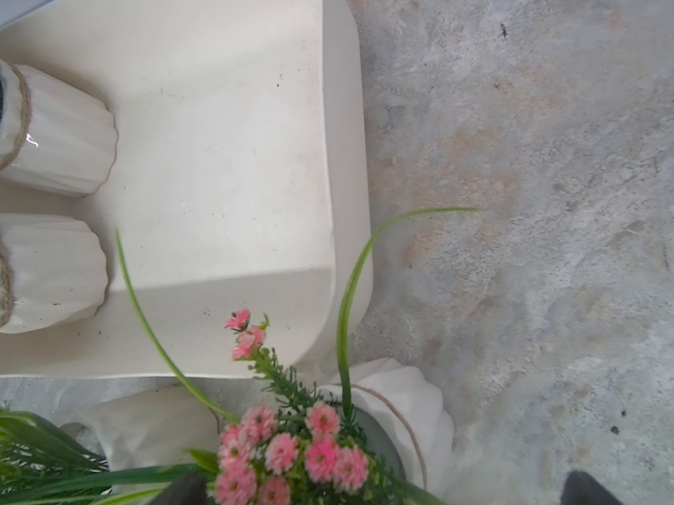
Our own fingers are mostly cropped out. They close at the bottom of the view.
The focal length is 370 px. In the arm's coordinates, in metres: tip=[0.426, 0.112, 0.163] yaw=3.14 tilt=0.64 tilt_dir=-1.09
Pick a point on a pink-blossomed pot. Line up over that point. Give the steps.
Pink-blossomed pot: at (396, 379)
Where the gripper would land: (471, 386)
Gap right in the picture ~ -0.035 m
Gap up in the picture ~ 0.009 m
Picture right, in the arm's axes = (cos(yaw), sin(yaw)) = (cos(3.14), sin(3.14)) = (-1.000, 0.002)
Picture up, in the arm's axes = (-sin(yaw), cos(yaw)) = (-0.002, -1.000)
Move = gap right * picture right + gap up * picture up = -0.035 * (-1.000, 0.002) + 0.009 * (-0.002, -1.000) = (0.035, -0.009) m
New position = tip + move = (0.426, 0.112) + (0.035, -0.009) = (0.461, 0.103) m
Distance to move = sqrt(0.035**2 + (-0.009)**2) = 0.036 m
Lined up before moving (within 0.02 m)? 0.036 >= 0.02, so no
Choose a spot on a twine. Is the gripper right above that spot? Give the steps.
Twine: at (22, 83)
Where the gripper would land: (471, 386)
Gap right in the picture ~ -0.321 m
Gap up in the picture ~ 0.204 m
Picture right, in the arm's axes = (cos(yaw), sin(yaw)) = (cos(3.14), sin(3.14)) = (-1.000, 0.002)
Picture up, in the arm's axes = (-sin(yaw), cos(yaw)) = (-0.002, -1.000)
Move = gap right * picture right + gap up * picture up = -0.321 * (-1.000, 0.002) + 0.204 * (-0.002, -1.000) = (0.321, -0.205) m
New position = tip + move = (0.426, 0.112) + (0.321, -0.205) = (0.747, -0.093) m
Distance to move = sqrt(0.321**2 + (-0.205)**2) = 0.381 m
Lined up (within 0.02 m)? 0.381 >= 0.02, so no
